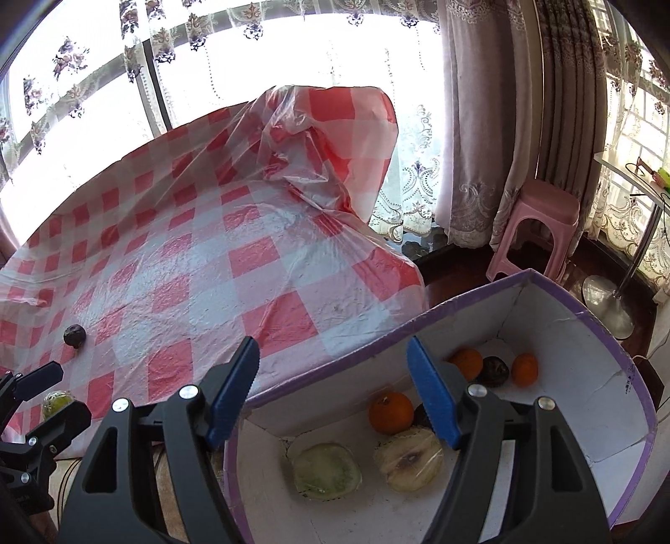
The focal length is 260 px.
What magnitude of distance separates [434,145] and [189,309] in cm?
100.6

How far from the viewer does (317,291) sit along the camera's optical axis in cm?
23.0

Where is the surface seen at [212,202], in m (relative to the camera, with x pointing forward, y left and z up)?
(0.441, 0.233, 0.140)

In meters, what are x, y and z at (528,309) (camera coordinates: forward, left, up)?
(0.217, -0.207, -0.036)

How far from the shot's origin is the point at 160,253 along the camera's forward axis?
0.341 meters

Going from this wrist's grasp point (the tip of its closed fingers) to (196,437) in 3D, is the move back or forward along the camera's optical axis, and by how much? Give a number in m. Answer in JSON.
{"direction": "back", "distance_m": 0.076}

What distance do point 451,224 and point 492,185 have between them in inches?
10.96

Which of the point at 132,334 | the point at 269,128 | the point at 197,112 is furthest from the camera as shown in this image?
the point at 197,112

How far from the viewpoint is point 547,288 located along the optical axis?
0.188m

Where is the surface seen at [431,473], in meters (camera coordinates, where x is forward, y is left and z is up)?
(0.162, -0.084, -0.171)

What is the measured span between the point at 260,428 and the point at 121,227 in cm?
57.2

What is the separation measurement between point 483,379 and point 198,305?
31.3 centimetres

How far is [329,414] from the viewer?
8.65 inches

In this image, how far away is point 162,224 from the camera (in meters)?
0.424

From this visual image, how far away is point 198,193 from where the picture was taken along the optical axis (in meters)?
0.497

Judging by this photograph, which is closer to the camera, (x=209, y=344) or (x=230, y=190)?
(x=209, y=344)

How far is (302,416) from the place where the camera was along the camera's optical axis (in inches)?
7.89

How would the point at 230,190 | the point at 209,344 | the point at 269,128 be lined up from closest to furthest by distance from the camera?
the point at 209,344 → the point at 269,128 → the point at 230,190

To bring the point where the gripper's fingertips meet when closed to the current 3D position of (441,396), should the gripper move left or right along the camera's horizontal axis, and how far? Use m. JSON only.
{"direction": "right", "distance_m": 0.035}

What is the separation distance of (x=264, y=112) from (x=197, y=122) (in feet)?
0.791

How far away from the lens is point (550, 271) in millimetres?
746

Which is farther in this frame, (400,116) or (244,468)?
(400,116)

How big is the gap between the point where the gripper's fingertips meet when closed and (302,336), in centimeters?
7.5

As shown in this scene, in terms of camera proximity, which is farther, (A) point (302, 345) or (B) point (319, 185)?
(B) point (319, 185)

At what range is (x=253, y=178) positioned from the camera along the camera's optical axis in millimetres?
474

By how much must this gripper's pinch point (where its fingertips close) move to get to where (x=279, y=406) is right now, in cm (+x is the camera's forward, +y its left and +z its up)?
(4.3, 4.2, -6.1)
